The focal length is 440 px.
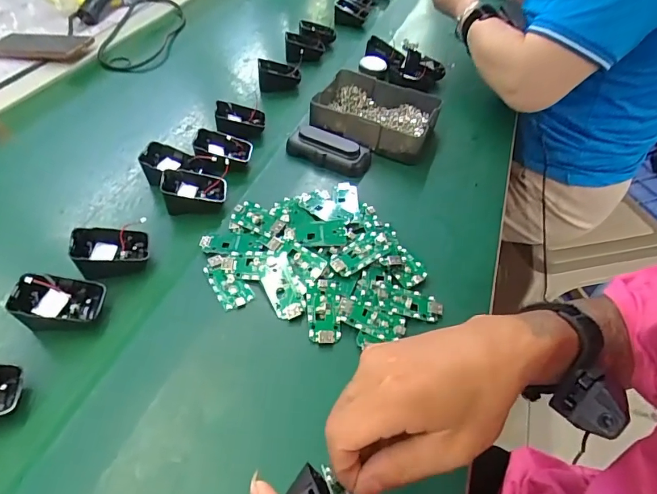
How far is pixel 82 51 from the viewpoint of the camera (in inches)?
30.28

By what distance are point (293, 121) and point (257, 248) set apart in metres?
0.41

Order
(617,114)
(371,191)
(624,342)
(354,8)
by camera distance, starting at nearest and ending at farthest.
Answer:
(624,342), (371,191), (617,114), (354,8)

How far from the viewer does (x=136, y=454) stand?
325 mm

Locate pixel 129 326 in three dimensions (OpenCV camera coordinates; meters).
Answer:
(-0.186, 0.075, 0.417)

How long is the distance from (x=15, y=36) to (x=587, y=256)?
1.16 m

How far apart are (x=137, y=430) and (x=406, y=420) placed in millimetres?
221

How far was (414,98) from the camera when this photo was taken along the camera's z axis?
65.6 centimetres

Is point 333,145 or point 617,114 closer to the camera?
point 333,145

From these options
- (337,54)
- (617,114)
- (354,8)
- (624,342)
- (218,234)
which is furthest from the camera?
(354,8)

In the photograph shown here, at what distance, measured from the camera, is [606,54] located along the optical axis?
586 millimetres

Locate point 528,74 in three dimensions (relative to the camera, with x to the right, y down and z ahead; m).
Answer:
(0.287, -0.246, 0.637)

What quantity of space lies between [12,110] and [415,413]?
2.503ft

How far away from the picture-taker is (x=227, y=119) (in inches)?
23.48

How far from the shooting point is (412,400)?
0.22m

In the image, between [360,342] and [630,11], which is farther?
[630,11]

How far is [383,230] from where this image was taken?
48.8cm

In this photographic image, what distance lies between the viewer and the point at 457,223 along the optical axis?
1.707ft

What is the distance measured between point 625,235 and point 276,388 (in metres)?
0.83

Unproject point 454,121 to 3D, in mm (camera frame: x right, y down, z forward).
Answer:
(196, -195, 691)

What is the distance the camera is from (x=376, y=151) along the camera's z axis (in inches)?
23.64

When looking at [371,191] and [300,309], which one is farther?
[371,191]

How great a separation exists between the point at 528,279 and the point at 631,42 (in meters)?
0.44
